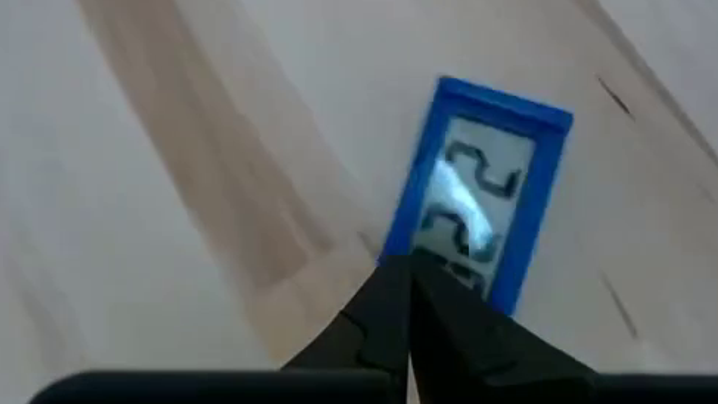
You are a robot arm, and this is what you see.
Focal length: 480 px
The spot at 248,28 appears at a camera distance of 0.140 m.
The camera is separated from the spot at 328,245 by 0.130 m.
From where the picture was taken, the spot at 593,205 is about 0.124 m away.
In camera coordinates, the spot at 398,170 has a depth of 0.130 m.
